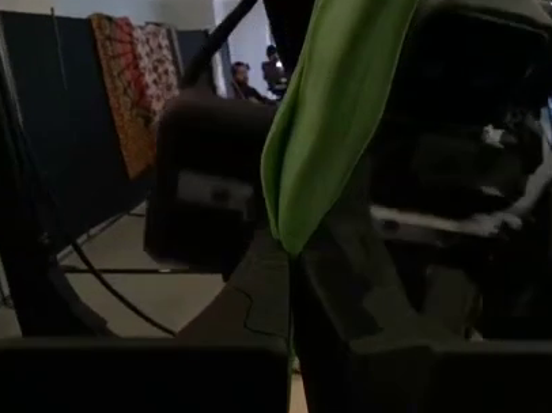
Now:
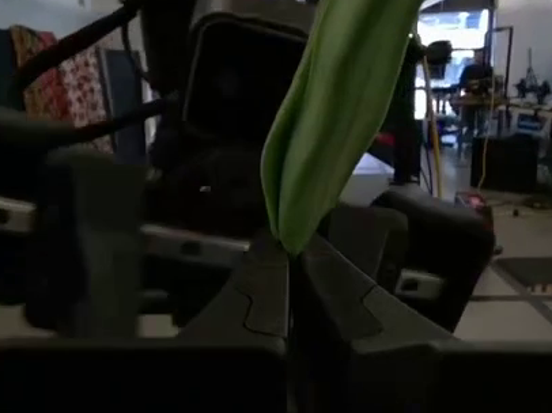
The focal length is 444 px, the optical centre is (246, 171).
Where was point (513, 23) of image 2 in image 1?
out of view
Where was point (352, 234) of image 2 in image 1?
moved
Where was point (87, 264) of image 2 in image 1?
moved
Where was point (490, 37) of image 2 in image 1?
out of view
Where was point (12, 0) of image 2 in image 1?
out of view
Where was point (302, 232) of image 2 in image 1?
on the gripper
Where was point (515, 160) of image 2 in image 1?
out of view
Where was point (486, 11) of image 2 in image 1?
out of view
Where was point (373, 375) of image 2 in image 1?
on the gripper
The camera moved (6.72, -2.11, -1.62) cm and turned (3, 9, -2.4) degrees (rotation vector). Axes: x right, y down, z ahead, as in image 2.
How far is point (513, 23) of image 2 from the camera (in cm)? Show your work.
Match in image 1: out of view, so can't triangulate
Estimated depth ≈ 494.7 cm
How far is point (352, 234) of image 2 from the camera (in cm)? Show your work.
Match in image 1: it moved, so can't triangulate
Estimated depth ≈ 14.2 cm
